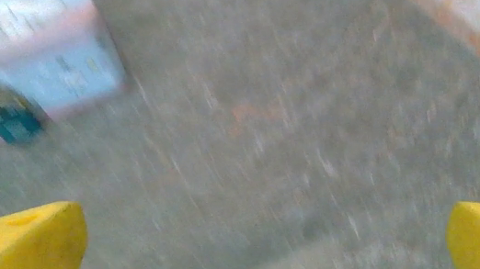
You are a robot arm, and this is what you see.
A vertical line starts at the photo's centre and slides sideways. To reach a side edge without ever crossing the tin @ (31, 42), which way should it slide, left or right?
right
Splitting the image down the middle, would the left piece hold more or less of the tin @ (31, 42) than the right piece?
more
